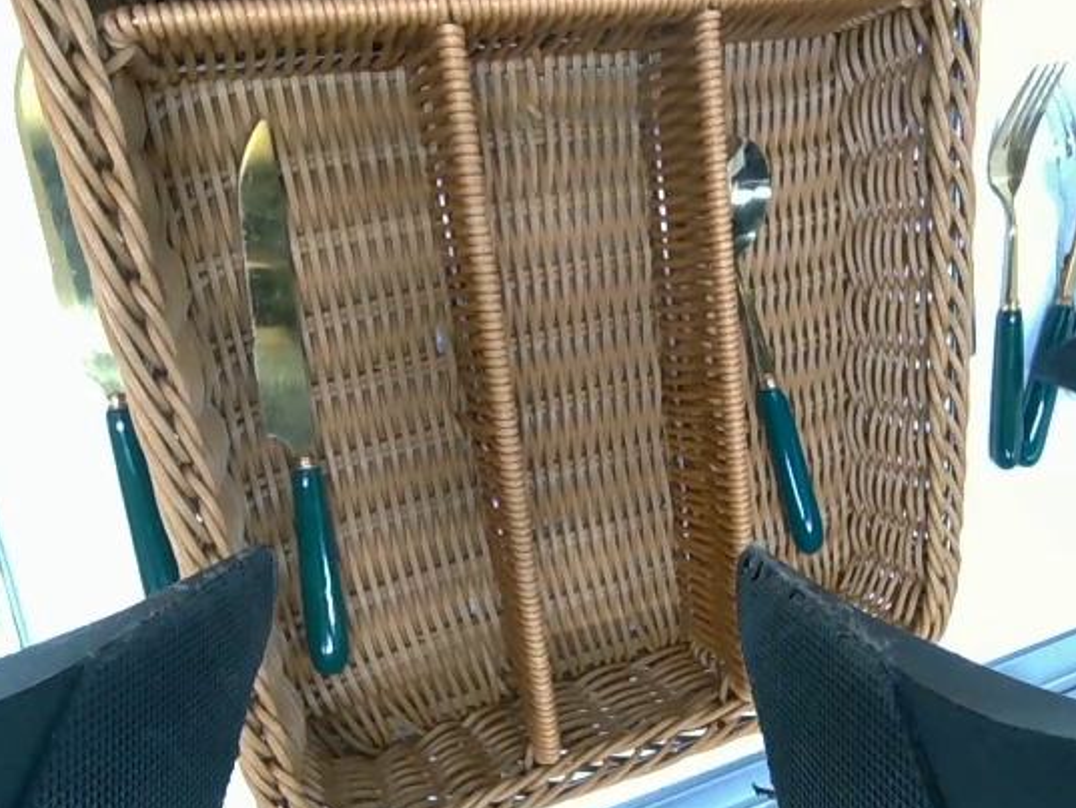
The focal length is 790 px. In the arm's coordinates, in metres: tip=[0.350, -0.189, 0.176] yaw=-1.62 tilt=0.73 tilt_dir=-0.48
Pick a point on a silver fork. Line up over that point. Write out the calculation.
Silver fork: pixel (1010, 145)
Where the gripper would land: (374, 427)
Error right in the picture ≈ 0.301 m
Error up in the picture ≈ 0.117 m
Picture right, in the arm's axes = (cos(yaw), sin(yaw)) = (cos(-1.62), sin(-1.62)) = (-0.049, -0.999)
Picture up, in the arm's axes = (-sin(yaw), cos(yaw)) = (0.999, -0.049)
Move = error right × picture right + error up × picture up = 0.301 × (-0.049, -0.999) + 0.117 × (0.999, -0.049) = (0.102, -0.306) m
Target = tip + move = (0.350, -0.189) + (0.102, -0.306) = (0.452, -0.495) m
Length of the move = √(0.102² + (-0.306)²) = 0.323 m
Lined up before moving (within 0.02 m)? 0.323 ≥ 0.02, so no
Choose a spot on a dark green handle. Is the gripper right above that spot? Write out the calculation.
Dark green handle: pixel (770, 399)
Where the gripper would land: (374, 427)
Error right in the picture ≈ 0.166 m
Error up in the picture ≈ 0.004 m
Picture right, in the arm's axes = (cos(yaw), sin(yaw)) = (cos(-1.62), sin(-1.62)) = (-0.049, -0.999)
Picture up, in the arm's axes = (-sin(yaw), cos(yaw)) = (0.999, -0.049)
Move = error right × picture right + error up × picture up = 0.166 × (-0.049, -0.999) + 0.004 × (0.999, -0.049) = (-0.004, -0.166) m
Target = tip + move = (0.350, -0.189) + (-0.004, -0.166) = (0.346, -0.355) m
Length of the move = √((-0.004)² + (-0.166)²) = 0.166 m
Lined up (within 0.02 m)? 0.166 ≥ 0.02, so no
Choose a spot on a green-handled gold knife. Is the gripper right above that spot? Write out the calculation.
Green-handled gold knife: pixel (263, 203)
Where the gripper would land: (374, 427)
Error right in the picture ≈ -0.034 m
Error up in the picture ≈ 0.077 m
Picture right, in the arm's axes = (cos(yaw), sin(yaw)) = (cos(-1.62), sin(-1.62)) = (-0.049, -0.999)
Picture up, in the arm's axes = (-sin(yaw), cos(yaw)) = (0.999, -0.049)
Move = error right × picture right + error up × picture up = -0.034 × (-0.049, -0.999) + 0.077 × (0.999, -0.049) = (0.079, 0.030) m
Target = tip + move = (0.350, -0.189) + (0.079, 0.030) = (0.429, -0.159) m
Length of the move = √(0.079² + 0.030²) = 0.085 m
Lined up (within 0.02 m)? 0.085 ≥ 0.02, so no
